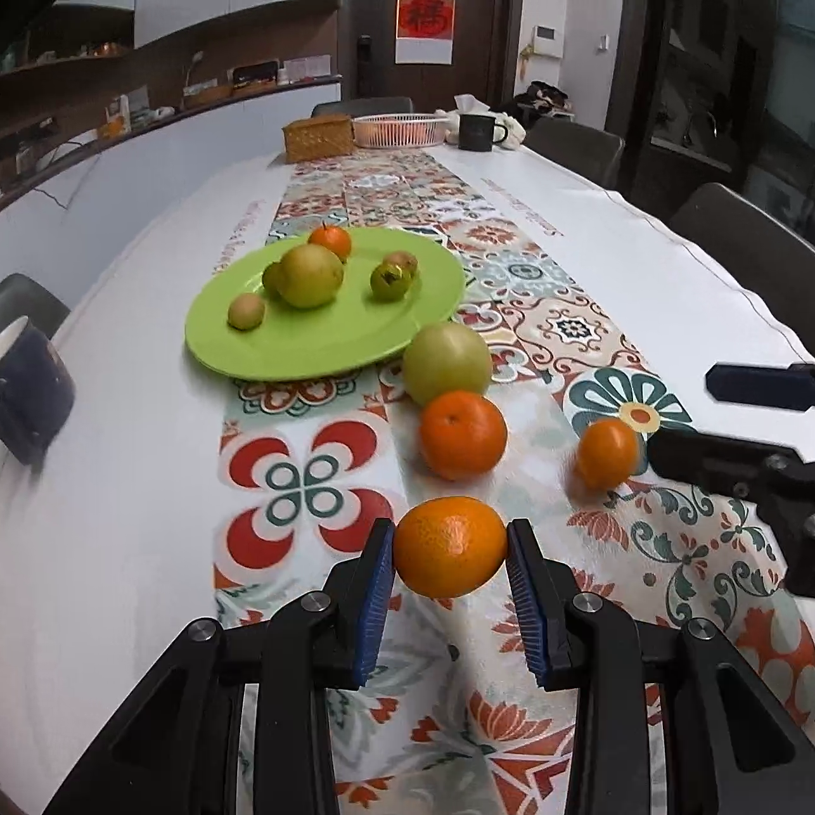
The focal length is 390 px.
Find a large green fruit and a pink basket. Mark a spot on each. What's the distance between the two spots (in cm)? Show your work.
Large green fruit: pixel (447, 362), depth ≈ 19.1 cm
Pink basket: pixel (400, 128), depth ≈ 70.7 cm
Offset in the image plane ≈ 68.3 cm
Depth offset = 70.7 - 19.1 = 51.6 cm
Straight-line distance = sqrt(offset in the image plane^2 + depth offset^2) = sqrt(68.3^2 + 51.6^2) = 85.6 cm
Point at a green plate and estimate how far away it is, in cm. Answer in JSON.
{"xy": [303, 346], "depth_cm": 24.2}
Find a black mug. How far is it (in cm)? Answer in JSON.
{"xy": [478, 132], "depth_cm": 71.8}
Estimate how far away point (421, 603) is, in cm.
15.2
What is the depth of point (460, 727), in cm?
11.9
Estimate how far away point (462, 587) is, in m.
0.106
